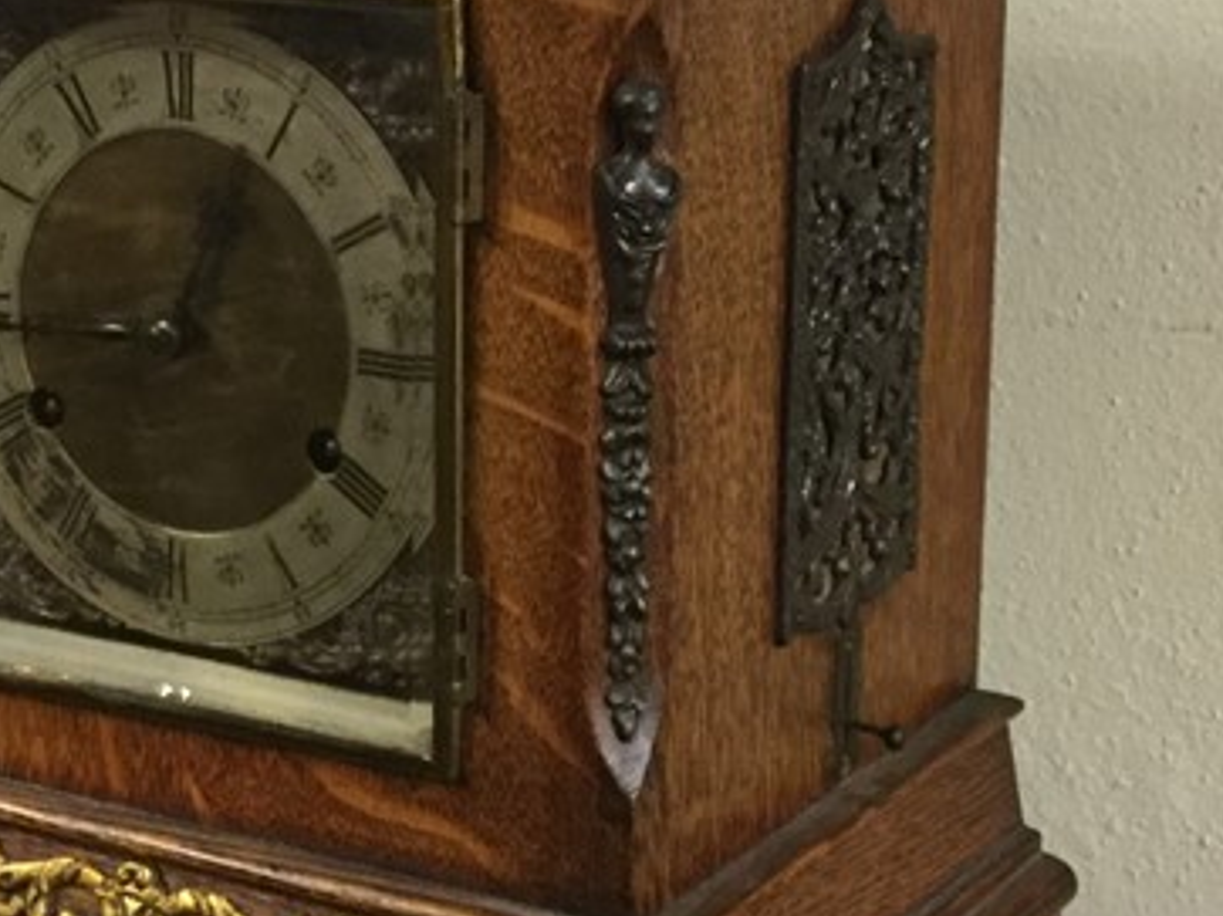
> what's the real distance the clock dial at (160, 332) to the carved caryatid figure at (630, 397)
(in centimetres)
The estimated distance from the carved caryatid figure at (630, 397) to the clock dial at (160, 332) is 11.2 centimetres.
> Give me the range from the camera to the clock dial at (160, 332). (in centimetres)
The estimated depth of the clock dial at (160, 332) from the camera is 103.1 centimetres.
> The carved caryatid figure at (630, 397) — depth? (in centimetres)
The depth of the carved caryatid figure at (630, 397) is 97.4 centimetres.
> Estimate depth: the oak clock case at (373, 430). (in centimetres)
The distance between the lens and the oak clock case at (373, 430) is 101.3 centimetres.
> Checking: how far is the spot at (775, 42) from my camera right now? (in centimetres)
From the viewpoint of this photo, the spot at (775, 42) is 100.2 centimetres away.
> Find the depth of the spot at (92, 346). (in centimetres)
The z-distance from the camera to the spot at (92, 346) is 104.9 centimetres.
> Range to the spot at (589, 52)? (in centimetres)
The scene depth at the spot at (589, 52) is 96.4 centimetres.
